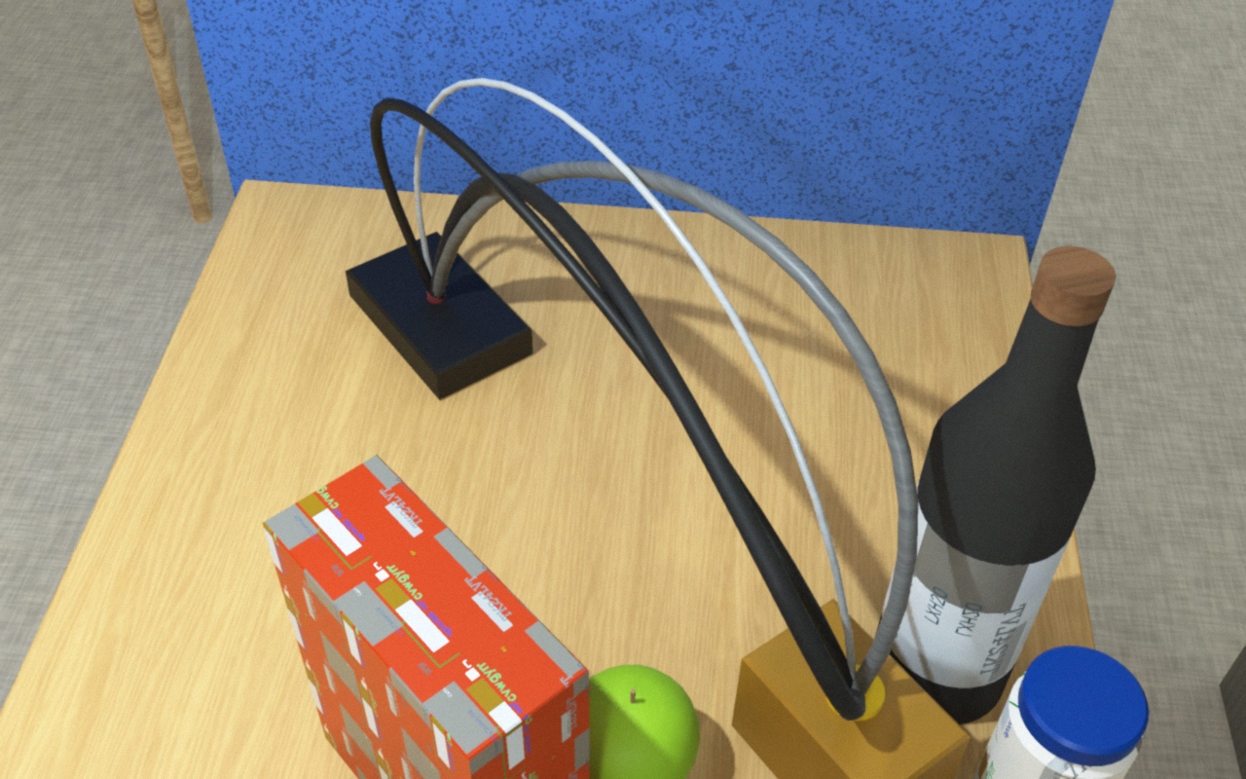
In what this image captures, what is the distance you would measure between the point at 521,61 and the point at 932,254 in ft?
1.101

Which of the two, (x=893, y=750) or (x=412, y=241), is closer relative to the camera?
(x=893, y=750)

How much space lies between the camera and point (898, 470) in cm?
59.5

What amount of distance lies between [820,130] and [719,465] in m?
0.434

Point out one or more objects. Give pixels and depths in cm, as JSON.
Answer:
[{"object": "jar", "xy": [1068, 720], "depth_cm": 61.3}]

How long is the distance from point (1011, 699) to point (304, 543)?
339mm

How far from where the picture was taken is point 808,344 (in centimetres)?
93.9

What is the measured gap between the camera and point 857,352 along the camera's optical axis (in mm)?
593

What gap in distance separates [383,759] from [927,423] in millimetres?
434

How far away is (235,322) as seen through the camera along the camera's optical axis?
3.095ft

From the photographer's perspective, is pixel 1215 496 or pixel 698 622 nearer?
pixel 698 622

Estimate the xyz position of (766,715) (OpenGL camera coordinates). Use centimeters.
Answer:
(7.4, -16.7, -68.8)

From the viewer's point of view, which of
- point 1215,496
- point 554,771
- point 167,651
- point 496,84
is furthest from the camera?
point 1215,496

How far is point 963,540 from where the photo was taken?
627mm

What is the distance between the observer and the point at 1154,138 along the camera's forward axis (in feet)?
7.093

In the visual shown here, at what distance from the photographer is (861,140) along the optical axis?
3.190 ft

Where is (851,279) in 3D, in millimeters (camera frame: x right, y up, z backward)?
(168, 80, -985)

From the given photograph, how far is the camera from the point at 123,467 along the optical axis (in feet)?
2.795
